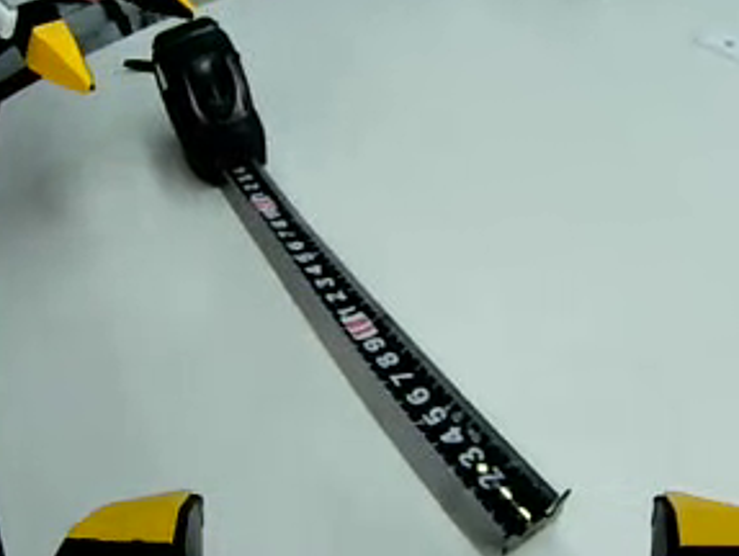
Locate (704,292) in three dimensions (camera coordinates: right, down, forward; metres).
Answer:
(0.149, 0.009, 0.212)

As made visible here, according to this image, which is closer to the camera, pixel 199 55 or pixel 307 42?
pixel 199 55

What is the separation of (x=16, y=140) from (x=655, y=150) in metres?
0.50

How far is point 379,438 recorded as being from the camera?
191mm

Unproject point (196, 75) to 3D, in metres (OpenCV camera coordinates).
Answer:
(-0.097, -0.109, 0.276)

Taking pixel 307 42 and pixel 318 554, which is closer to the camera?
pixel 318 554

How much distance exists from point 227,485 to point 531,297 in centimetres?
14.4

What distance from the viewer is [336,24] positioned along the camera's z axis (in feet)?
1.47

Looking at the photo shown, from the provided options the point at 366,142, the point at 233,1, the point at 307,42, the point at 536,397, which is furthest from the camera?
the point at 233,1

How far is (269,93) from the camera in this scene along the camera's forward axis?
0.37m

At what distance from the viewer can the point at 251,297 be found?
0.24 m

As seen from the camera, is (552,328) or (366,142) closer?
(552,328)

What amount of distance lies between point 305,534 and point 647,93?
0.34 meters

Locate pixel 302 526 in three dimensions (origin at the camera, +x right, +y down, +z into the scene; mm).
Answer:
(-24, 85, 172)

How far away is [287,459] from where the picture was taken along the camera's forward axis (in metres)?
0.19

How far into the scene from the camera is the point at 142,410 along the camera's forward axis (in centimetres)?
20.9

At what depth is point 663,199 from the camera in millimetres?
253

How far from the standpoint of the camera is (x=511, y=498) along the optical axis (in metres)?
0.16

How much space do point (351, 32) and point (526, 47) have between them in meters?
0.15

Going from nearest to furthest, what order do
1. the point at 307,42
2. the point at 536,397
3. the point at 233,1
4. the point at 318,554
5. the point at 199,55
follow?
the point at 318,554 → the point at 536,397 → the point at 199,55 → the point at 307,42 → the point at 233,1

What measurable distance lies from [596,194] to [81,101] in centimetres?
43.0

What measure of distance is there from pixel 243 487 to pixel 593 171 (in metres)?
0.23

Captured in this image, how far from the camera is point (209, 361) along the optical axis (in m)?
0.22
